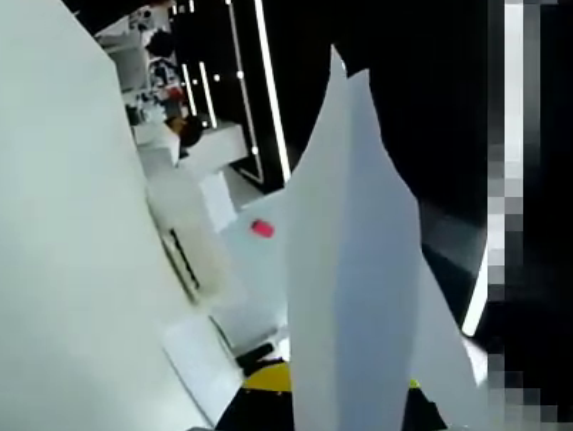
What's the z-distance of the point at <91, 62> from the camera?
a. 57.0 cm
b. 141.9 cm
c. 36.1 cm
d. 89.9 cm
c. 36.1 cm
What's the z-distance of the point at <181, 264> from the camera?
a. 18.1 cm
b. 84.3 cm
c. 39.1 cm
b. 84.3 cm
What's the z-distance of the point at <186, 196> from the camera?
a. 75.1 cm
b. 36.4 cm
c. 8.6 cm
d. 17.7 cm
a. 75.1 cm
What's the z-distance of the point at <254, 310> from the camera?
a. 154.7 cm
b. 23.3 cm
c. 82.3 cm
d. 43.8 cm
a. 154.7 cm
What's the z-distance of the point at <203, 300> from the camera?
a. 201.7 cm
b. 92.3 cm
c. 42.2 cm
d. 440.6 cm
b. 92.3 cm
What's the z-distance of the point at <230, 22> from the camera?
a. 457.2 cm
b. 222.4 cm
a. 457.2 cm
